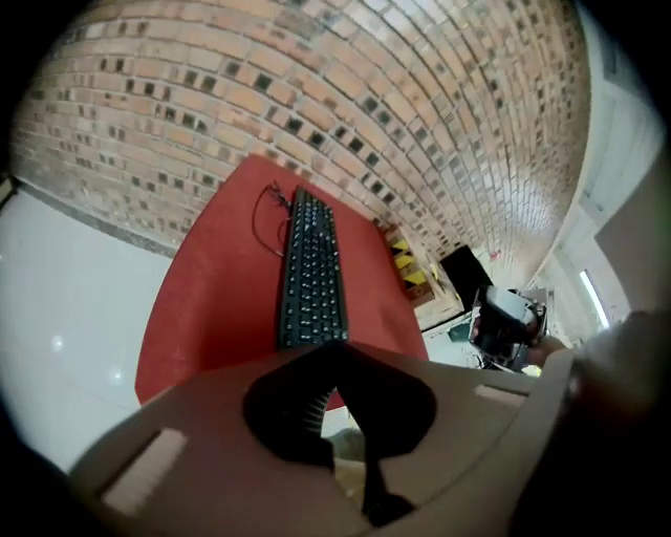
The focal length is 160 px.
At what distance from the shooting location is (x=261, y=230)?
0.893 feet

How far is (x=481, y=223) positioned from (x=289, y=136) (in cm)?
114.9

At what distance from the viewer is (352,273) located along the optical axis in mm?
388

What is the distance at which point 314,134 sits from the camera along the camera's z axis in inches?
15.51

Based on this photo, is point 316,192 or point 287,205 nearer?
point 287,205

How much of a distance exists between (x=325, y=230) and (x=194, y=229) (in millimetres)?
264

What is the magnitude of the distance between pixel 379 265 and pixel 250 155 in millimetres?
523

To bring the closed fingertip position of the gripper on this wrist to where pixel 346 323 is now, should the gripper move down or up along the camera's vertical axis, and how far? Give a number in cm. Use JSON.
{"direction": "down", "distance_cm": 4.9}

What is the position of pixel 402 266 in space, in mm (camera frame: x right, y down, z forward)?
(269, 11, 615)

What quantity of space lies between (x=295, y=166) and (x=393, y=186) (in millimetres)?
376

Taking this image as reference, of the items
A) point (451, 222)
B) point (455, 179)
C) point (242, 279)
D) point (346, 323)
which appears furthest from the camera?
point (451, 222)

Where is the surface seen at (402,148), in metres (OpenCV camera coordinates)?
(0.225, -0.395, 0.446)

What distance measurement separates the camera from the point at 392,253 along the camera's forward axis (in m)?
0.66

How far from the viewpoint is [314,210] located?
379 mm

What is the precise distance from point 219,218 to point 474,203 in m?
1.06

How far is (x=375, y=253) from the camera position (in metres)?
0.54

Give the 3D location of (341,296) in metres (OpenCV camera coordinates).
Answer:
(0.010, 0.060, 0.289)

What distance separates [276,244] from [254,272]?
7.3 cm

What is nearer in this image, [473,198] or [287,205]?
[287,205]

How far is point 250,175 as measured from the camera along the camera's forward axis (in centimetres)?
33.0

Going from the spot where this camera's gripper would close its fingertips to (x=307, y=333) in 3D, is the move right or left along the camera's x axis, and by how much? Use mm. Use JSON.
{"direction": "left", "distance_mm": 47}

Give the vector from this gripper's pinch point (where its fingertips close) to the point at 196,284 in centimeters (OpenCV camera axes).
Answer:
(-18.1, -2.8, 4.9)

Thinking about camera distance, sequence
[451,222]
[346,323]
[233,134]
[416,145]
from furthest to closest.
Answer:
[451,222] > [416,145] > [233,134] > [346,323]

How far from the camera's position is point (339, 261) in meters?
0.34

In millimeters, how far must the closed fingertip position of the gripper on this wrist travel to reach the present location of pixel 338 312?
159

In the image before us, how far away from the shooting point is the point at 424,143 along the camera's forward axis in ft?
1.40

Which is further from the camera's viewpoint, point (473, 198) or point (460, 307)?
point (460, 307)
